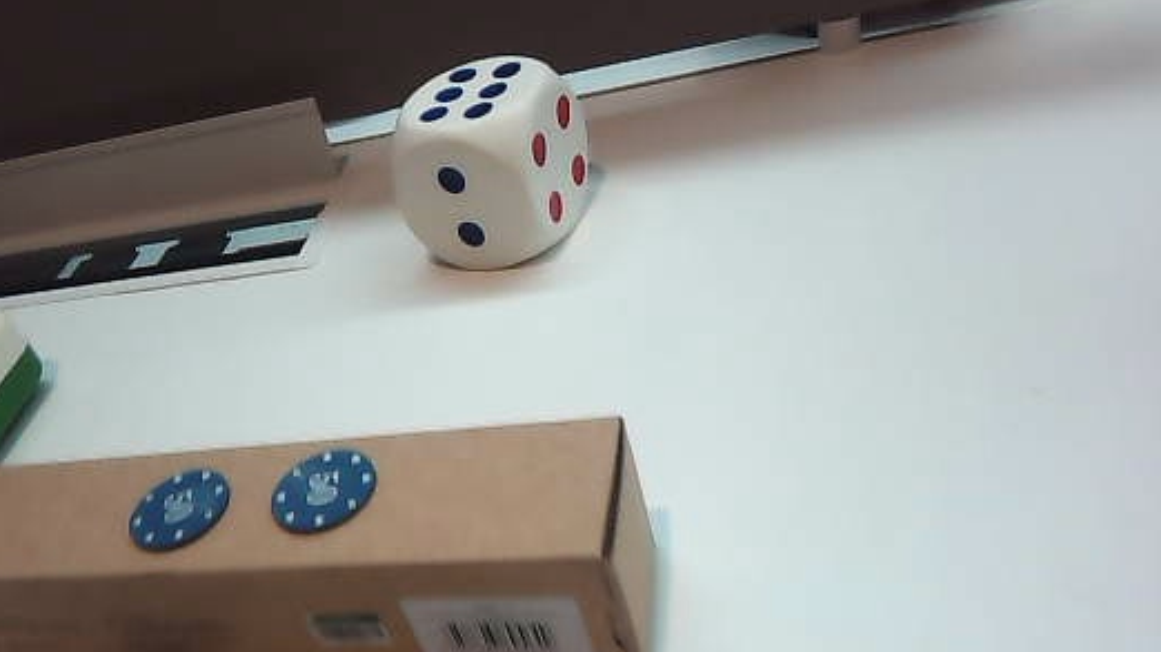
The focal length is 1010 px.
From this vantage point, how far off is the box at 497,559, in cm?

about 31.1 centimetres

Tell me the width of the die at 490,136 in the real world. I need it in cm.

about 10.5 centimetres

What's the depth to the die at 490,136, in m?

about 0.496 metres

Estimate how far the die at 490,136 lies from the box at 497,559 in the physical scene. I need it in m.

about 0.266 metres

